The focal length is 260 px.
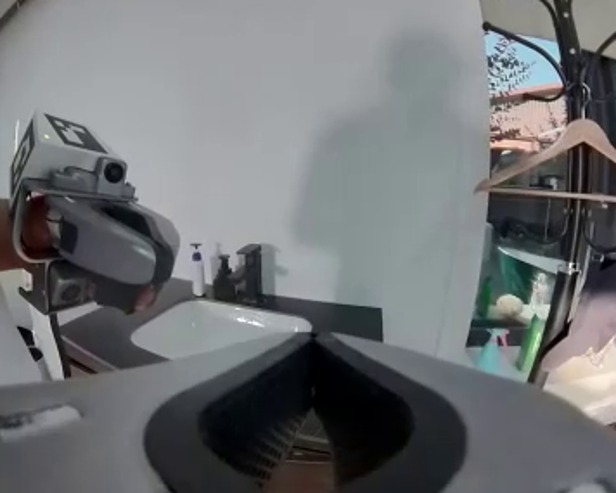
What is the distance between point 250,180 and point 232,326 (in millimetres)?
454

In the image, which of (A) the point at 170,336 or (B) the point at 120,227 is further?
(A) the point at 170,336

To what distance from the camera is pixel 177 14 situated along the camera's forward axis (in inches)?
29.43

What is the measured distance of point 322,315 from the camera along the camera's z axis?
2.546 feet

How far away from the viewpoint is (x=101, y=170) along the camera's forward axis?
0.586ft

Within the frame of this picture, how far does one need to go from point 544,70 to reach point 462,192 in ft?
2.729

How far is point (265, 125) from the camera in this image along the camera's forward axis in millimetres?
767

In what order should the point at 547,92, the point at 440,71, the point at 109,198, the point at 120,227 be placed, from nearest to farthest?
1. the point at 120,227
2. the point at 109,198
3. the point at 440,71
4. the point at 547,92

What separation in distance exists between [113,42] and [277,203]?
1.196 meters

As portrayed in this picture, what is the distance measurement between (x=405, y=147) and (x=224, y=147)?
59.0 cm

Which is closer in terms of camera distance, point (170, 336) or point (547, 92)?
point (170, 336)

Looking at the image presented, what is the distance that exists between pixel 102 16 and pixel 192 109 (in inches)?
38.58

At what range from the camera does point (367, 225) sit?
2.493ft

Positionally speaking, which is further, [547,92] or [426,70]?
[547,92]

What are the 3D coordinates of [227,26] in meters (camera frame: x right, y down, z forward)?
(-0.299, -0.775, 0.714)

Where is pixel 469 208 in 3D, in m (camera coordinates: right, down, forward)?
(0.463, -0.096, 0.669)

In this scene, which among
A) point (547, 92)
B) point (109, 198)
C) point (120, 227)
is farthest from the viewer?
point (547, 92)

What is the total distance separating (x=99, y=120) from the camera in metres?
0.965

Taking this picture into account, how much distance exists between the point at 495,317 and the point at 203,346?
140.5 centimetres

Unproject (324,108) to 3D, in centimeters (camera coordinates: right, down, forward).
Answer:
(4.9, -41.1, 70.7)

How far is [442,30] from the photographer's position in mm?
556

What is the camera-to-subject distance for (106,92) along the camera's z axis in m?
0.923

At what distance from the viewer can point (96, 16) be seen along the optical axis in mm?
859
